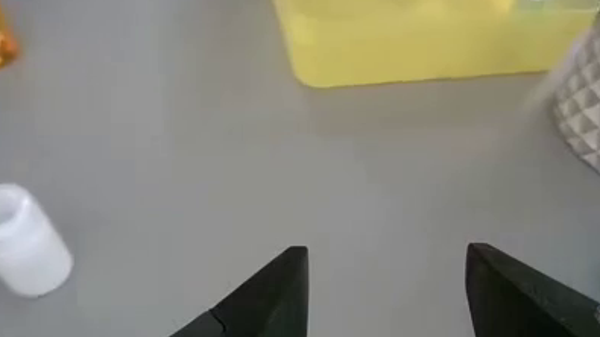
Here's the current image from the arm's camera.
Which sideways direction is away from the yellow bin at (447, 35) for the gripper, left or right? left
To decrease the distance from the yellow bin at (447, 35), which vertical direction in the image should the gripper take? up
